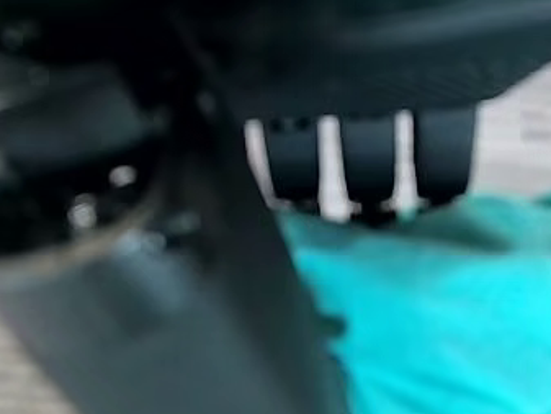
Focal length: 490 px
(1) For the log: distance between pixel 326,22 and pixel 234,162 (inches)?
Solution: 0.9 inches
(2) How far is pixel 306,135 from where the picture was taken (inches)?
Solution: 4.4 inches or so.
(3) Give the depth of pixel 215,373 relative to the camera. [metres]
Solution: Around 0.066 metres.
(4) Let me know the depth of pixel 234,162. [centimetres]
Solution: It's roughly 6.8 centimetres from the lens.
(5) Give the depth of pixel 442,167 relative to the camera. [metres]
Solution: The depth is 0.111 metres.
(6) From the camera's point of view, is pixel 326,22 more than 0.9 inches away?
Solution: yes
